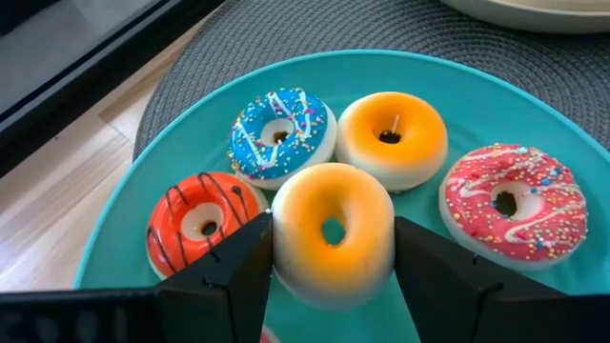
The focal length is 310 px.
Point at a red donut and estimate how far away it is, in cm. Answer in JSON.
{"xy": [513, 204], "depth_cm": 11.6}
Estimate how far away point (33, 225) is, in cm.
15.3
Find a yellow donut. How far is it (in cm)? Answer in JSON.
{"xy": [334, 275], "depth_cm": 9.2}
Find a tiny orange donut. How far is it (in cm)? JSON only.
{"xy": [213, 203], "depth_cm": 12.1}
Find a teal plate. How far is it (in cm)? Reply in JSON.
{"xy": [492, 113], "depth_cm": 13.5}
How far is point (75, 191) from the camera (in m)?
0.16
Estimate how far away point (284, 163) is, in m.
0.12
